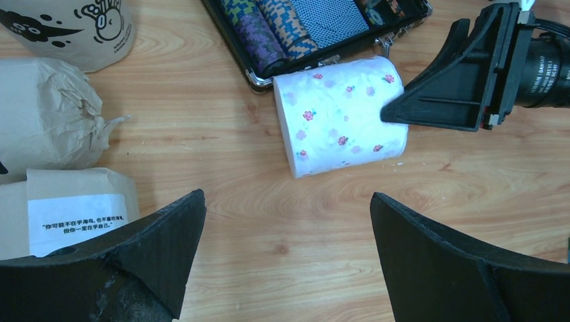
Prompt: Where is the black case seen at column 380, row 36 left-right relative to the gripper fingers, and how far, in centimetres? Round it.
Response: 12 right

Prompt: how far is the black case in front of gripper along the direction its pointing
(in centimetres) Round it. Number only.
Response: 30

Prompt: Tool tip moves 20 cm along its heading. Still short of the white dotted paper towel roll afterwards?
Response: nope

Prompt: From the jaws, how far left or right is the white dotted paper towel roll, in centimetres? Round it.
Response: 4 right

